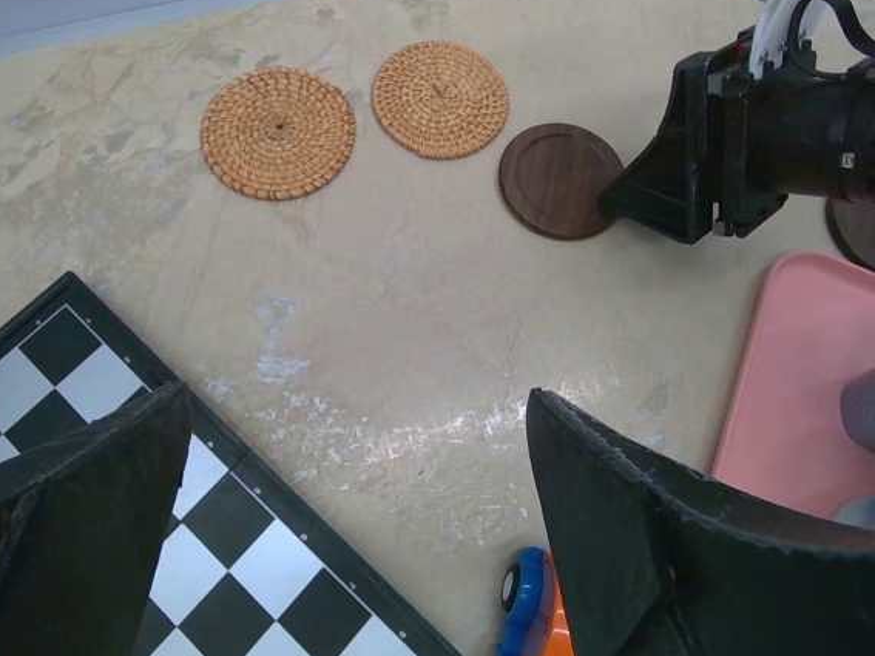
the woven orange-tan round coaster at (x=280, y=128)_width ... 11 centimetres
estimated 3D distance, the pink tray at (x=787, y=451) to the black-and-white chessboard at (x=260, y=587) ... 32 centimetres
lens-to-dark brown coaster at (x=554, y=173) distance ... 42 centimetres
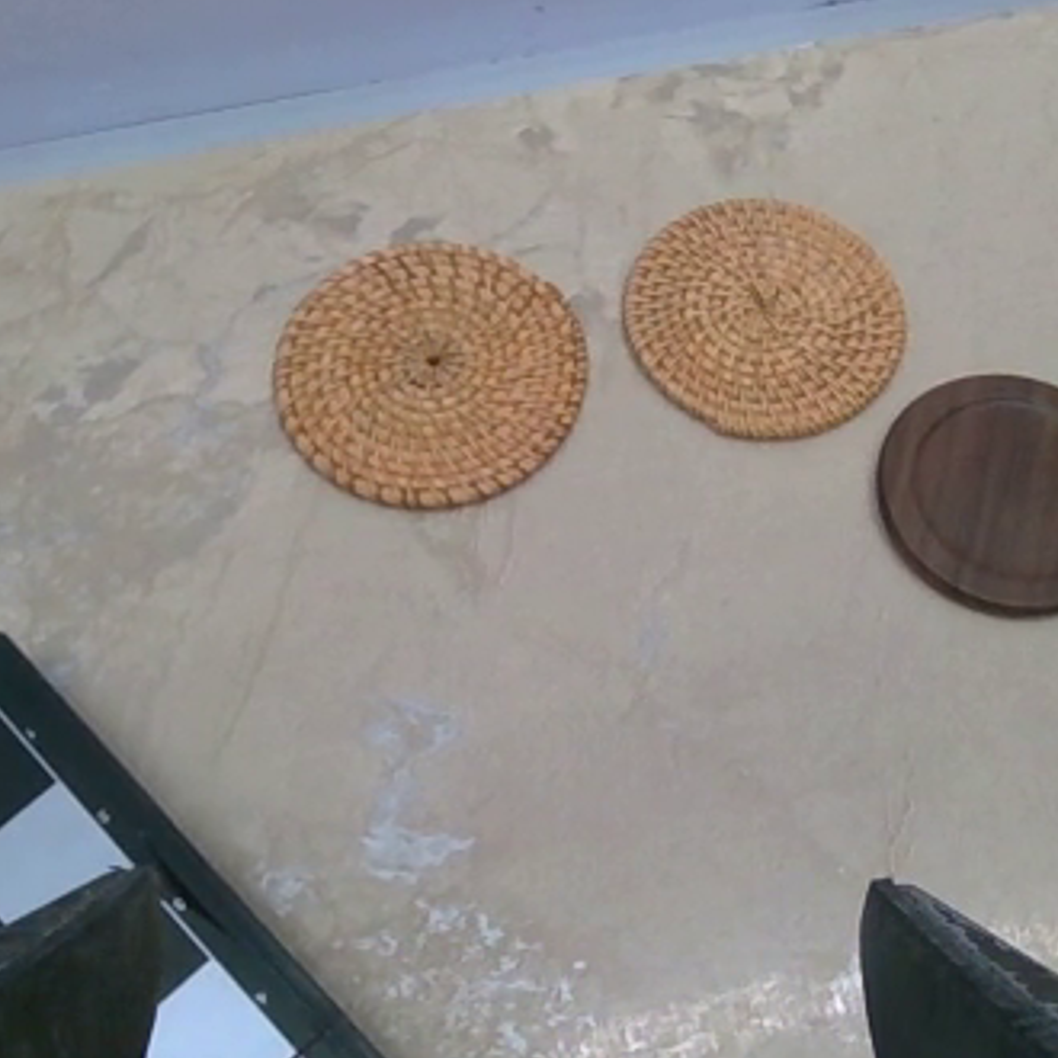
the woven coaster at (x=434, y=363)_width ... 11 centimetres
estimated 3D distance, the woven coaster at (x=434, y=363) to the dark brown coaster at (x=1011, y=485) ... 20 centimetres
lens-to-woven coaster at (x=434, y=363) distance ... 43 centimetres
